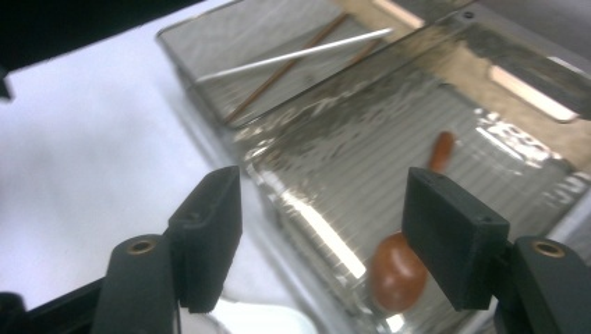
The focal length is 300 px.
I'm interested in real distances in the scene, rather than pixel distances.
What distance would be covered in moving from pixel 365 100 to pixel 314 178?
0.084m

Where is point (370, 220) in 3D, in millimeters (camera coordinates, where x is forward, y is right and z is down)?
(261, 65, 46)

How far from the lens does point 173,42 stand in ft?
1.000

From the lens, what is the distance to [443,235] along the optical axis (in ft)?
0.259

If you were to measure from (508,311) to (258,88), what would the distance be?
31.8 cm

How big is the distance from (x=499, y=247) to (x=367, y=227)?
0.634ft

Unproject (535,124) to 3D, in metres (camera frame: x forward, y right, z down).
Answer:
(0.291, 0.233, -0.041)

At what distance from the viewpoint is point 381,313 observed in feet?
0.730

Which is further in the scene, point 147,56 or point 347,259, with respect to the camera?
point 147,56

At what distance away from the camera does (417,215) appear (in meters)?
0.091

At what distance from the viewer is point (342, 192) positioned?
10.87 inches

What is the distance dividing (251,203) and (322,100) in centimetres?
11.1

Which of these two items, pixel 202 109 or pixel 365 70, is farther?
pixel 202 109

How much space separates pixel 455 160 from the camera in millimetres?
291

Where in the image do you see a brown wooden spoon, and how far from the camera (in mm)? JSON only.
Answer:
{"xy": [396, 273], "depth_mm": 219}

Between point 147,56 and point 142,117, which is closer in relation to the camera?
point 142,117

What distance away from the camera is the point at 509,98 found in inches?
11.75

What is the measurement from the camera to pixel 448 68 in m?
0.323
